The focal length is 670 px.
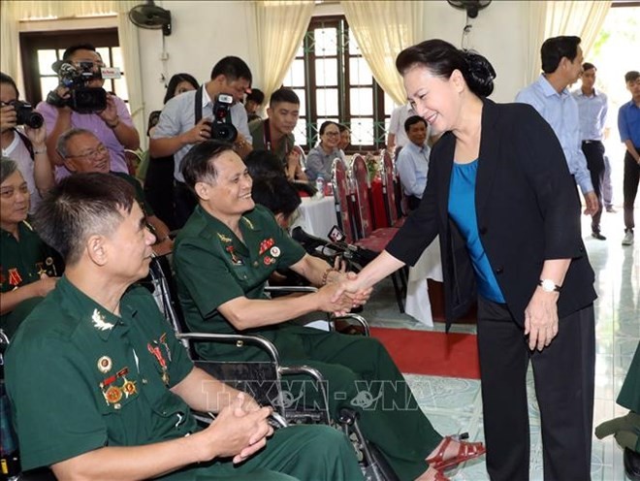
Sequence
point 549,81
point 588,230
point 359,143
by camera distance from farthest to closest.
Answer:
point 359,143, point 588,230, point 549,81

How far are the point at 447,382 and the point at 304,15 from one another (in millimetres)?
5750

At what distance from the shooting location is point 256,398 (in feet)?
6.35

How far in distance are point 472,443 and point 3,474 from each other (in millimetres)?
1467

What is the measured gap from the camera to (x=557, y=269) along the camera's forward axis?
1.60 metres

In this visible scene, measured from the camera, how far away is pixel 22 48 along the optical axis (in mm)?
8766

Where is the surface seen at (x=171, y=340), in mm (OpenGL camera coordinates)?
(-356, -240, -1599)

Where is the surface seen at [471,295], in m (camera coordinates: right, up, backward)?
(0.43, -0.15, -1.88)

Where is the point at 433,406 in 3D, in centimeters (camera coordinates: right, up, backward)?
(48, -70, -279)

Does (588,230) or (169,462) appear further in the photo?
(588,230)

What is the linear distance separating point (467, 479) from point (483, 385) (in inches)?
19.3

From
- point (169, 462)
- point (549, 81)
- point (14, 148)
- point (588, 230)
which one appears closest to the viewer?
point (169, 462)

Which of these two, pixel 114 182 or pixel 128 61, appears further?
pixel 128 61

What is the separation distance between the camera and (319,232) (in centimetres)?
418

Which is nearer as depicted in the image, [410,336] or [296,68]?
[410,336]

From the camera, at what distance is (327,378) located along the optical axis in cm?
194

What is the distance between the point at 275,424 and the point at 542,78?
8.39ft

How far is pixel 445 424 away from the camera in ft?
8.67

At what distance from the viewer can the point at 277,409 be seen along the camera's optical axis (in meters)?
1.88

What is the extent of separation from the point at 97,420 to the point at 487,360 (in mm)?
1102

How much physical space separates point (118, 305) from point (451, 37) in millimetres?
6607

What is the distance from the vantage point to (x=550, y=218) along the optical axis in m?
1.59

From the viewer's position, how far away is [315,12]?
7.82 m
